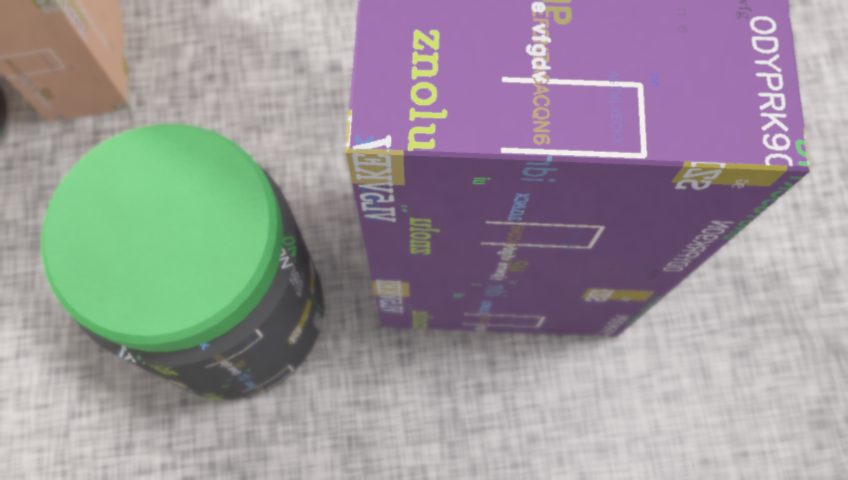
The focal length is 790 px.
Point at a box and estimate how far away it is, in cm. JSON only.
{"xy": [563, 153], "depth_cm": 16.3}
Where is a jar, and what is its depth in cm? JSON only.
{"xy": [184, 261], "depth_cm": 22.3}
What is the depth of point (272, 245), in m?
0.23
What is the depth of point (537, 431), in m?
0.31
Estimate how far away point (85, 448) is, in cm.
30.7
